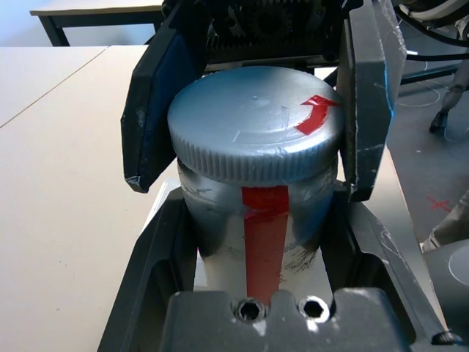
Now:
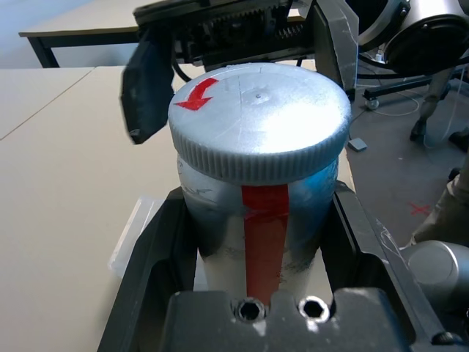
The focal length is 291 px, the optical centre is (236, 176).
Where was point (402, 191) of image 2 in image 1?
[420, 185]
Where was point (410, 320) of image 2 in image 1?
on the gripper
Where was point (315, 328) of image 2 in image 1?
on the gripper
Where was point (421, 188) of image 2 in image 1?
[439, 183]
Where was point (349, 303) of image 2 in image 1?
on the gripper
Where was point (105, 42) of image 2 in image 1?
[118, 22]
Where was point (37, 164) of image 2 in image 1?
[47, 144]
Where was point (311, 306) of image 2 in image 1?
on the gripper
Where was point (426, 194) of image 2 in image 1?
[445, 189]
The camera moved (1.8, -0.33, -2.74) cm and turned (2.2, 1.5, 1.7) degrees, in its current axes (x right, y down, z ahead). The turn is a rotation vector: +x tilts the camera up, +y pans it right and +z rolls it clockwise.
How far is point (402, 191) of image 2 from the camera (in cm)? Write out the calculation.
In image 1: (420, 185)
Lens distortion: small
With the camera's turn undone = (420, 185) rotated by (-2.2, -1.5, -1.7) degrees = (410, 191)
Disparity in x = 410 - 402 = 8 px, too small to triangulate
Depth by eye ≈ 129.2 cm
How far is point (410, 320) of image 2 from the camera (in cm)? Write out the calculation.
In image 1: it moves with the camera, so can't triangulate
Depth by eye ≈ 6.2 cm
